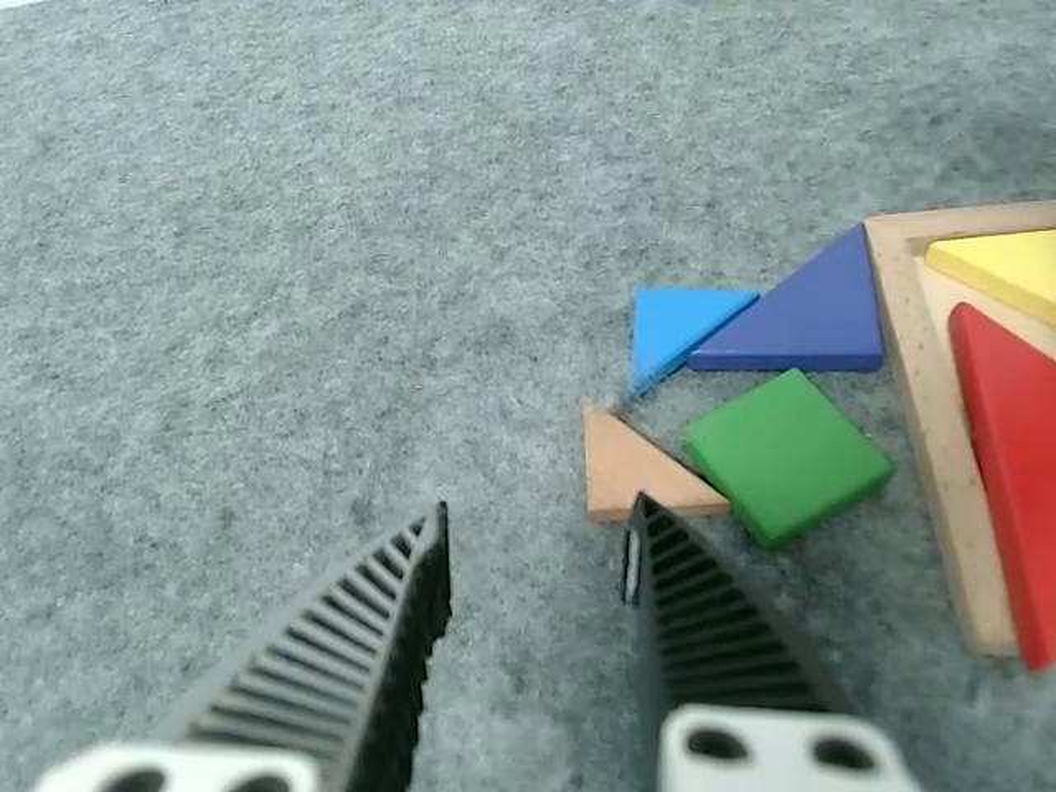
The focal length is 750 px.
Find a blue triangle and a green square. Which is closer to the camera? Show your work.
Blue triangle: pixel (815, 322), depth ≈ 19.3 cm
Green square: pixel (776, 449), depth ≈ 17.1 cm
Depths: 17.1 < 19.3
Answer: green square
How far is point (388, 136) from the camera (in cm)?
24.5
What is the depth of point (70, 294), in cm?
22.5
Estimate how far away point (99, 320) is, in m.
0.217
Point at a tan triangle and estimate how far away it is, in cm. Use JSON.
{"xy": [624, 462], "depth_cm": 17.8}
